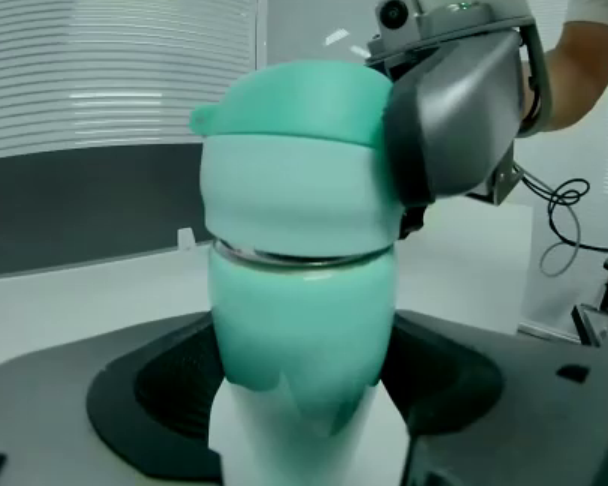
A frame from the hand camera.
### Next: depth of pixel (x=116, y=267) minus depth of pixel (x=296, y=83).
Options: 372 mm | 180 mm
372 mm

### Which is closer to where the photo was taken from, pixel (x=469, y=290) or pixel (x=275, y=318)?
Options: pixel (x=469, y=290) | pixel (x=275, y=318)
pixel (x=275, y=318)

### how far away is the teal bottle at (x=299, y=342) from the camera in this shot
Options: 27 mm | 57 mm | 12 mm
57 mm

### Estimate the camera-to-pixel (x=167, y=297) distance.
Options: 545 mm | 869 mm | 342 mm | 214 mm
342 mm

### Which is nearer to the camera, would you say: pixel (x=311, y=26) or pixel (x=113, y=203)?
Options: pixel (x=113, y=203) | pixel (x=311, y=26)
pixel (x=113, y=203)

